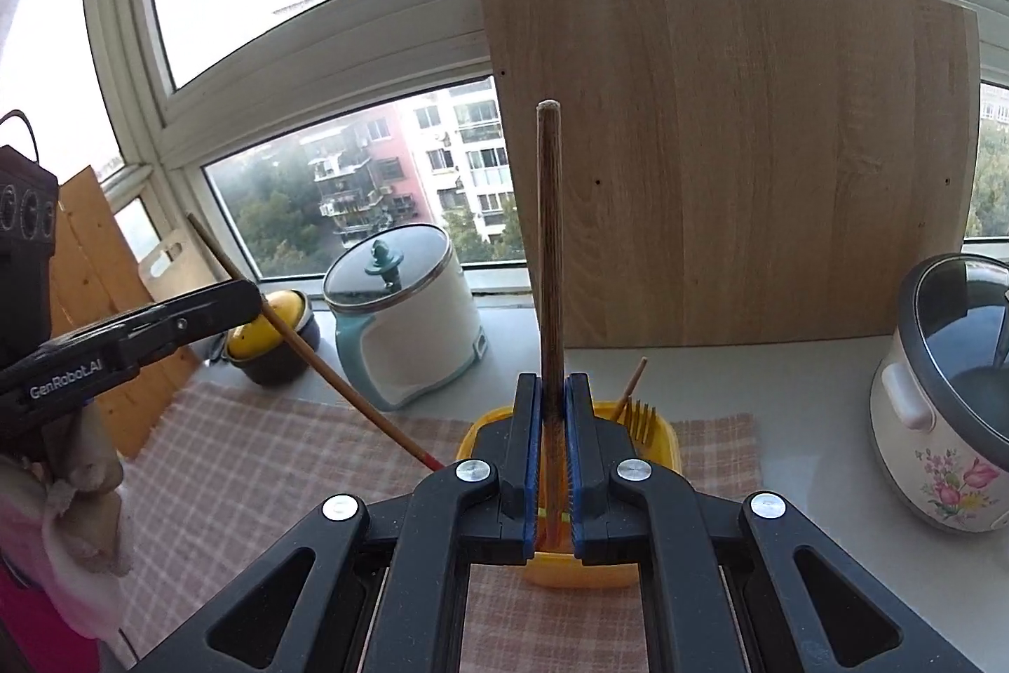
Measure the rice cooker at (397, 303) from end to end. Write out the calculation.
Physical size ≈ 19.3 cm
Opposite edges: (373, 236), (428, 391)
Size in pixels = √((428 − 373)² + (391 − 236)²) = 164 px
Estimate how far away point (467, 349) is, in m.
0.515
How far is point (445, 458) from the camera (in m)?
0.421
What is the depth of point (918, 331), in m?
0.253
